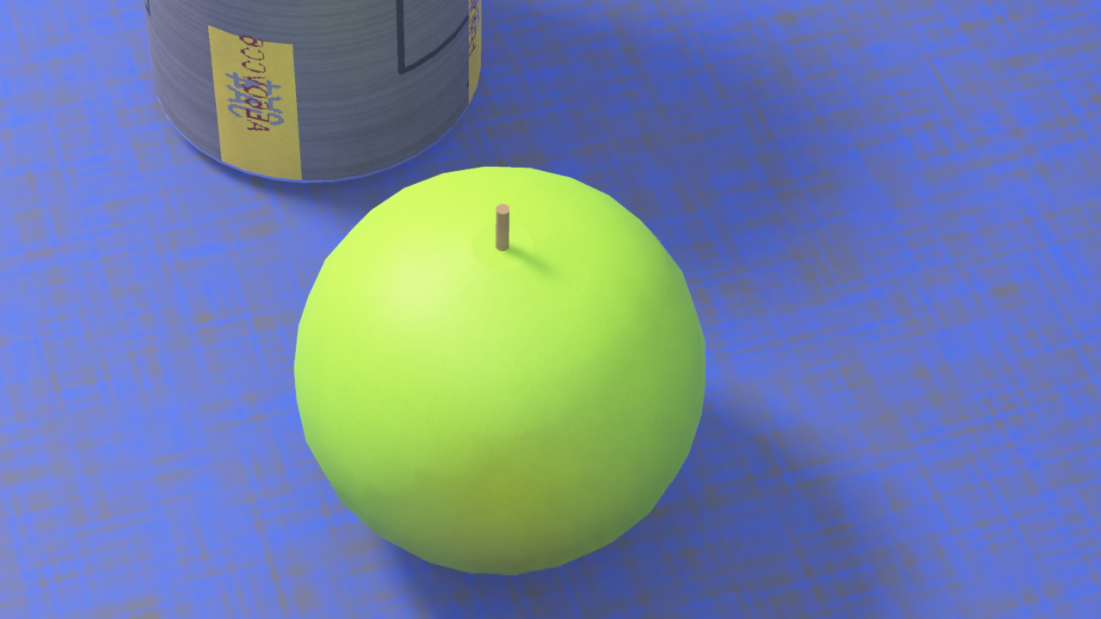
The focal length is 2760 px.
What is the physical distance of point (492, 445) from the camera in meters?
0.493

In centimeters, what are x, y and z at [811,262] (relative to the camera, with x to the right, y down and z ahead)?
(5.6, -1.0, 59.6)

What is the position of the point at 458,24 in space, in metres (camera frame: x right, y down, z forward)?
(-0.020, -0.061, 0.592)

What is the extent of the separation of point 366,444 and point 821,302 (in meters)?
0.129

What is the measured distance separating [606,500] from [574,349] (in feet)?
0.100

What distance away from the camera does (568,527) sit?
0.506 metres

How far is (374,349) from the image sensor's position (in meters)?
0.498

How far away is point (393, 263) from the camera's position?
1.652 feet

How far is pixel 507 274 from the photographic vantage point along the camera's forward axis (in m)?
0.497

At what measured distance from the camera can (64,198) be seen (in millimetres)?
603

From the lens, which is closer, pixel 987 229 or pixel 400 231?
pixel 400 231

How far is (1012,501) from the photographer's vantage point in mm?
557

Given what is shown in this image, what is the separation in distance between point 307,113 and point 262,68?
1.5cm

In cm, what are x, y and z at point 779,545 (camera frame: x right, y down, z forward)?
(4.5, 4.7, 54.9)

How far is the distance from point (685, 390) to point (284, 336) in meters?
0.106

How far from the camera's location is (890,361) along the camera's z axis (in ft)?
1.900

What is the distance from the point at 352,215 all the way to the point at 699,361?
0.114 metres

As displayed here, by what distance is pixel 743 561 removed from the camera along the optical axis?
1.792ft

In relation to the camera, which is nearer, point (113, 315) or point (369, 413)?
point (369, 413)

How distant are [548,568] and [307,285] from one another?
0.097m
